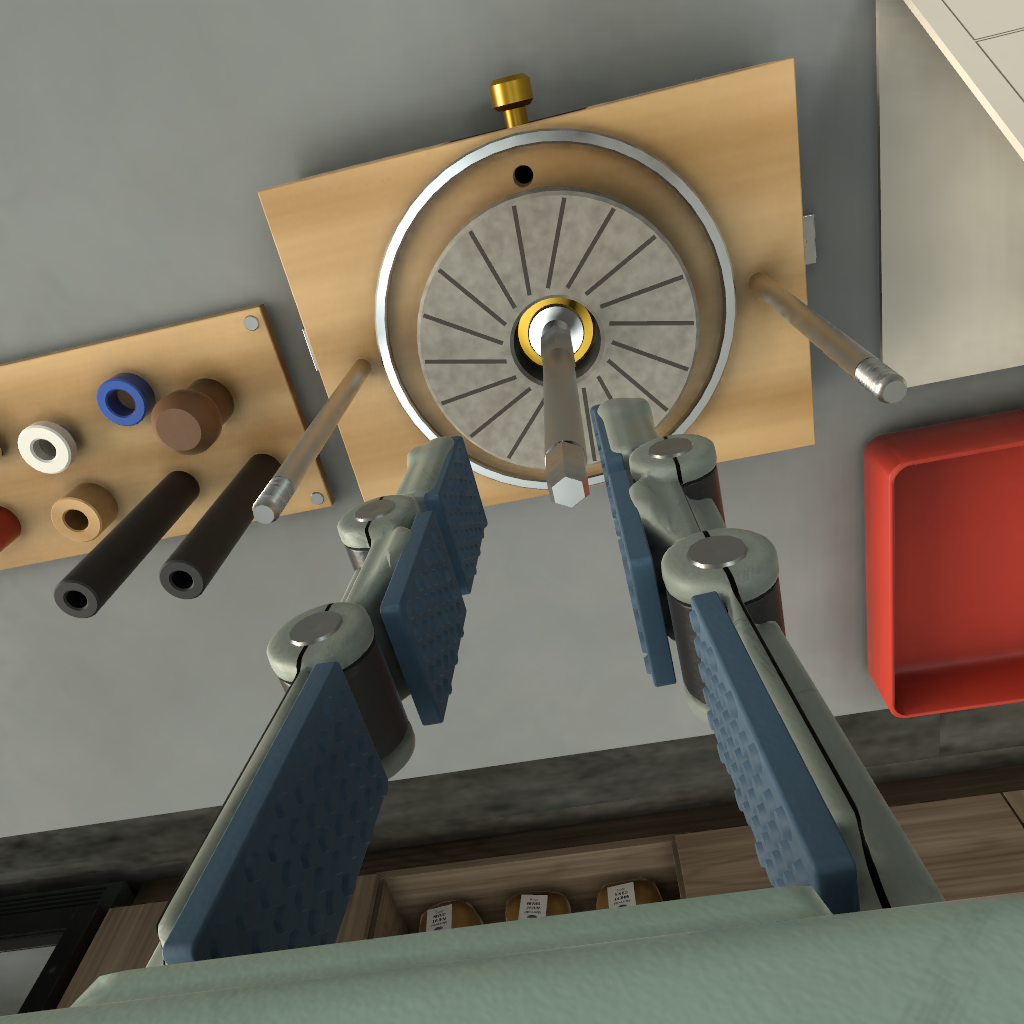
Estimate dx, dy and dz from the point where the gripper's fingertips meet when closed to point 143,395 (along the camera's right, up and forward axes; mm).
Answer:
(-197, 59, 240)

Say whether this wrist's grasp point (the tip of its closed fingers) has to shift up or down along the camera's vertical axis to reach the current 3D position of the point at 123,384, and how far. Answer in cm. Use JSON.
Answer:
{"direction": "up", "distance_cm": 6.4}

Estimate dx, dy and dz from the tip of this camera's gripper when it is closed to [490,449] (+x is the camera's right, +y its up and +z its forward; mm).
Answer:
(-15, 26, 176)

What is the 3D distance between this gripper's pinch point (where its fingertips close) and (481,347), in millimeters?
170

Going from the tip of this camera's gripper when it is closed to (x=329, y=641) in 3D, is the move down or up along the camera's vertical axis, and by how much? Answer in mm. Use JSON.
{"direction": "down", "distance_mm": 20}

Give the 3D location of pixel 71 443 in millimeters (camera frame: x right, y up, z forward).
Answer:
(-236, 37, 422)

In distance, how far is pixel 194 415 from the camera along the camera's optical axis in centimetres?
38.2

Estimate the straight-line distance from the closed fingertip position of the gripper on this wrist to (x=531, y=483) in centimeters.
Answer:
20.5

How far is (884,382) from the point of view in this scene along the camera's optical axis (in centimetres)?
20.6

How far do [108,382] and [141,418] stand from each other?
23mm

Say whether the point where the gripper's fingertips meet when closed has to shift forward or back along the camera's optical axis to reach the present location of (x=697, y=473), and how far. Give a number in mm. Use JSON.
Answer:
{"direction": "back", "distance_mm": 30}

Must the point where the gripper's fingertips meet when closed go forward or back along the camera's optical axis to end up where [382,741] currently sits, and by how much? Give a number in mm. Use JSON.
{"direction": "back", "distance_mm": 49}

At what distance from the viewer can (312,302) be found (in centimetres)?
34.3

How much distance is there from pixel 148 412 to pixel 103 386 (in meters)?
0.024

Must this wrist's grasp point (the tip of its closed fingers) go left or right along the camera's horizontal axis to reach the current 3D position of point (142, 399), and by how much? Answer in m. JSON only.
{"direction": "left", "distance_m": 0.197}

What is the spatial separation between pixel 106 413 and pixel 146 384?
2.5 cm

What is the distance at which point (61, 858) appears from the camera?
1800 millimetres

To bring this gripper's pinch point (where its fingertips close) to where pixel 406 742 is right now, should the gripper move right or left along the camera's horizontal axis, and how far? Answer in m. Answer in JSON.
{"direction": "left", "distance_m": 0.022}

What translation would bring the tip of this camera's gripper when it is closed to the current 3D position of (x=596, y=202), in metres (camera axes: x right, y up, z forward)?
(0.027, 0.116, 0.128)

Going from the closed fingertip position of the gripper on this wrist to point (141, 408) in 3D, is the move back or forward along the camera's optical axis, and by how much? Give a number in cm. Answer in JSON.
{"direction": "forward", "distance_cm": 24.2}
